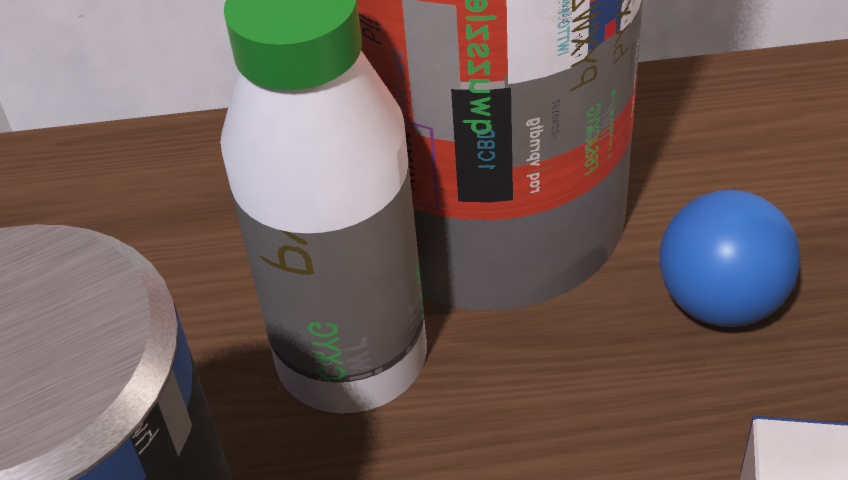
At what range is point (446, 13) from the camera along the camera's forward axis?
0.987ft

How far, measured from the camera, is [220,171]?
432 millimetres

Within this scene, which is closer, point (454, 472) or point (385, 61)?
point (385, 61)

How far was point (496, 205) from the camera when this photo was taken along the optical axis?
1.142 ft

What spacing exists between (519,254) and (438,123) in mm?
55

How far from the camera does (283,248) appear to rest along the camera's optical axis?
310 millimetres

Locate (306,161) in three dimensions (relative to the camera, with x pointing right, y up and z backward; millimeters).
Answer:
(-27, 18, -290)

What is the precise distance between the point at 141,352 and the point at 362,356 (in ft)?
0.406

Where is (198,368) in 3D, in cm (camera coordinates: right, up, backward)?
(-6.7, -3.8, -37.4)

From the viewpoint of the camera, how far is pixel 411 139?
33.7 centimetres

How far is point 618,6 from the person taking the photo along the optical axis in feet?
1.042

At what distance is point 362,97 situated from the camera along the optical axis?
292mm

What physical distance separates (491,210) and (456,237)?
1.6 cm

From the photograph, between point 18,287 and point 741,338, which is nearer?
point 18,287

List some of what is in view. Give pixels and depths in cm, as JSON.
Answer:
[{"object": "ball", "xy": [729, 258], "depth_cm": 34.4}]

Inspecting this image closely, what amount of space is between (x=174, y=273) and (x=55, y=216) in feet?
0.173

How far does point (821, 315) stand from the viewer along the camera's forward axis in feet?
1.221

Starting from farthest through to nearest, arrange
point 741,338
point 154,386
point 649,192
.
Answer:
point 649,192 > point 741,338 > point 154,386
